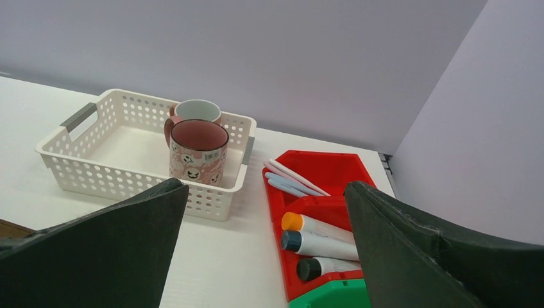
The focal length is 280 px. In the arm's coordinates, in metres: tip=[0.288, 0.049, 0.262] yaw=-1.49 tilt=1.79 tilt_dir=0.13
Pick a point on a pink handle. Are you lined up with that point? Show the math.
Pink handle: at (172, 120)
Going straight down, the gripper lands: below the image
Offset right in the image ≈ -0.130 m
Offset up in the image ≈ 0.280 m
Image right, in the arm's axes = (cos(yaw), sin(yaw)) = (cos(-1.49), sin(-1.49)) = (0.081, -0.997)
Image up, in the arm's axes = (-sin(yaw), cos(yaw)) = (0.997, 0.081)
Move = offset right * image right + offset up * image up = -0.130 * (0.081, -0.997) + 0.280 * (0.997, 0.081) = (0.269, 0.152) m
Goal = tip + move = (0.288, 0.049) + (0.269, 0.152) = (0.557, 0.201) m
Length of the move = sqrt(0.269^2 + 0.152^2) = 0.309 m
Lined up (within 0.02 m)? 0.309 >= 0.02, so no
